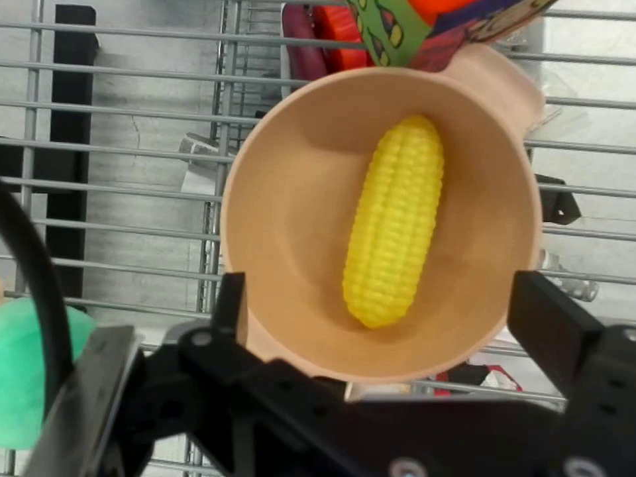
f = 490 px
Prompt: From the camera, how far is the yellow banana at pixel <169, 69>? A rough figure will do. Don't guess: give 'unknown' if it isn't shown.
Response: unknown

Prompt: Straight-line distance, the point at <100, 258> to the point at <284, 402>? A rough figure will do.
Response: The point at <284, 402> lies at a distance from the point at <100, 258> of about 98cm.

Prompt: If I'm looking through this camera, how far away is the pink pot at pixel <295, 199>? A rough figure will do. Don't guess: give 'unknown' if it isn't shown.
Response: The pink pot at pixel <295, 199> has a depth from the camera of 22cm.

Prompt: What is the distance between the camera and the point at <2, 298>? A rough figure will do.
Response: The photo places the point at <2, 298> at a depth of 25cm.

